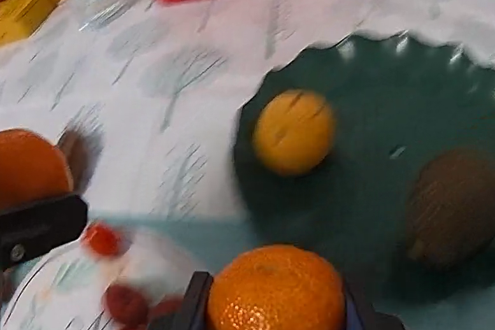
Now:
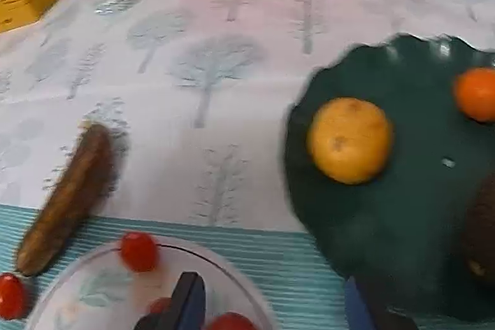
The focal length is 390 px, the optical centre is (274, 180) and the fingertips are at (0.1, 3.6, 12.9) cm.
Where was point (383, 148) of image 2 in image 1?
[324, 139]
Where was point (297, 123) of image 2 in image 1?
[245, 121]
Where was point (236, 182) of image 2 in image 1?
[194, 177]
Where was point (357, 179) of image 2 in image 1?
[297, 169]
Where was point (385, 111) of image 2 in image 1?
[332, 105]
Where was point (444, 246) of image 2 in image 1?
[391, 232]
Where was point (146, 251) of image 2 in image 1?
[110, 241]
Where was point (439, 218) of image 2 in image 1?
[385, 206]
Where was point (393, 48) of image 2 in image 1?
[345, 47]
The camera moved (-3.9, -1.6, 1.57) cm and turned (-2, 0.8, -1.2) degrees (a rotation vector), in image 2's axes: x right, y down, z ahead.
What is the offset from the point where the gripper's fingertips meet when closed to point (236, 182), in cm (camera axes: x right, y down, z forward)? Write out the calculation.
Match in image 1: (194, 177)
Lens distortion: small
Corrected for the turn = (194, 177) rotated by (2, -0.8, 1.2) degrees = (188, 162)
Parallax in x = 188 − 236 = -48 px
Pixels from centre = 188 − 274 = -86 px
Depth = (focal length × move right − pixels from centre × move ahead) ÷ parallax = (390 × (-3.9) − (-86) × 1.57) ÷ (-48) = (-1521 − (-135.02)) ÷ (-48) = -1385.98 ÷ (-48) = 28.9 cm
Right of the camera = (x − centre x) × depth ÷ focal length = (236 − 274) × 28.9 ÷ 390 = -2.8 cm
Down from the camera = (y − centre y) × depth ÷ focal length = (182 − 180) × 28.9 ÷ 390 = 0.1 cm
From the fingertips = (right, down, depth) − fingertips = (-2.8, 0.1, 28.9) − (0.1, 3.6, 12.9) = (-2.9, -3.5, 16.0) cm
Is that point where the fingertips would close? no
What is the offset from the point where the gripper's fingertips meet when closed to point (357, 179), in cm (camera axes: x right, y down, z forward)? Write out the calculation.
Match in image 1: (297, 169)
Lens distortion: small
Corrected for the turn = (297, 169) rotated by (2, -0.8, 1.2) degrees = (292, 156)
Parallax in x = 292 − 357 = -65 px
Pixels from centre = 292 − 274 = 18 px
Depth = (focal length × move right − pixels from centre × move ahead) ÷ parallax = (390 × (-3.9) − 18 × 1.57) ÷ (-65) = (-1521 − 28.26) ÷ (-65) = -1549.26 ÷ (-65) = 23.8 cm
Right of the camera = (x − centre x) × depth ÷ focal length = (357 − 274) × 23.8 ÷ 390 = 5.1 cm
Down from the camera = (y − centre y) × depth ÷ focal length = (179 − 180) × 23.8 ÷ 390 = -0.1 cm
From the fingertips = (right, down, depth) − fingertips = (5.1, -0.1, 23.8) − (0.1, 3.6, 12.9) = (5.0, -3.7, 10.9) cm
Is that point where the fingertips would close? no
